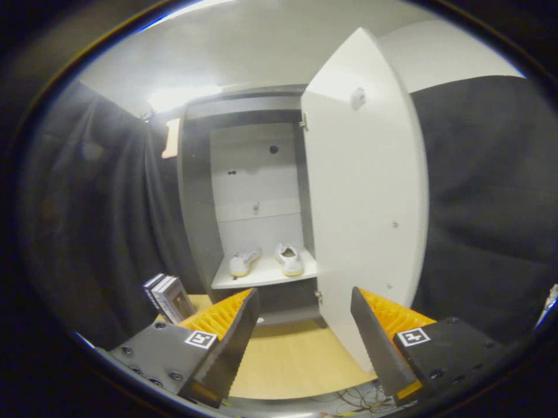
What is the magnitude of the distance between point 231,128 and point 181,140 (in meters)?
0.357

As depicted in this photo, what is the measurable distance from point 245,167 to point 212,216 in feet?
0.865

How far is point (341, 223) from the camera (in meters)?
0.366

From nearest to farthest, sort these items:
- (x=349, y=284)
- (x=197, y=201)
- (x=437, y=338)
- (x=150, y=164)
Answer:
(x=437, y=338), (x=349, y=284), (x=197, y=201), (x=150, y=164)

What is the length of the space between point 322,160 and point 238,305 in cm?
38.7

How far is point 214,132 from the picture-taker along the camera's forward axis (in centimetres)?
73.5

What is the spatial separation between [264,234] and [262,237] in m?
0.018

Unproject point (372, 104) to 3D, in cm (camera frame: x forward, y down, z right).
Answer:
(21.7, -18.1, 12.9)

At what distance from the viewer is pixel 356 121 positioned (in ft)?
0.876

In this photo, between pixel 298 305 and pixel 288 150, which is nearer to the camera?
pixel 298 305

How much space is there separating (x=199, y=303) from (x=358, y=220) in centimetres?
94.9

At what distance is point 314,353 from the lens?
46.2 cm

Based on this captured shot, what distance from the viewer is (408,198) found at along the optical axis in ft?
0.612

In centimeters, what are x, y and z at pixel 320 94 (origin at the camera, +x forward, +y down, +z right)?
(37.0, -31.5, 8.5)

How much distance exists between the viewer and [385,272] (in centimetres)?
23.6

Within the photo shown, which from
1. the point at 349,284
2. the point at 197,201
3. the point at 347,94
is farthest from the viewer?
the point at 197,201

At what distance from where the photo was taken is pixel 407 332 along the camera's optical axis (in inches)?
2.18

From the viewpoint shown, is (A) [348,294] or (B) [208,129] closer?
(A) [348,294]

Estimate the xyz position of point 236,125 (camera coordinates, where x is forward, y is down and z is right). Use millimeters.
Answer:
(714, -396, -190)

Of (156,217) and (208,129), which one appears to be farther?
(156,217)

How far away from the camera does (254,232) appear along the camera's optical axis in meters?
0.798

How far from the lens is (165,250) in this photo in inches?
37.95

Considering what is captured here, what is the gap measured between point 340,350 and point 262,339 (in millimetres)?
302
